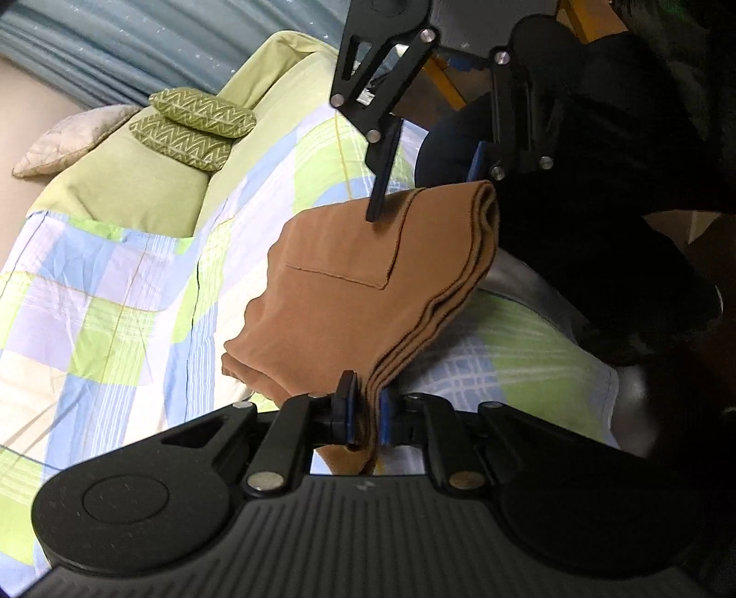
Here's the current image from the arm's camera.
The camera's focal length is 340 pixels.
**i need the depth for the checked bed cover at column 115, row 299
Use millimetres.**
About 532 millimeters.

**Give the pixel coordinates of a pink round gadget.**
No pink round gadget in this image.

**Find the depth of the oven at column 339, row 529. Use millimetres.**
Not in frame.

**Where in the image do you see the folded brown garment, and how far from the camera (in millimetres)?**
column 368, row 285, 189 millimeters

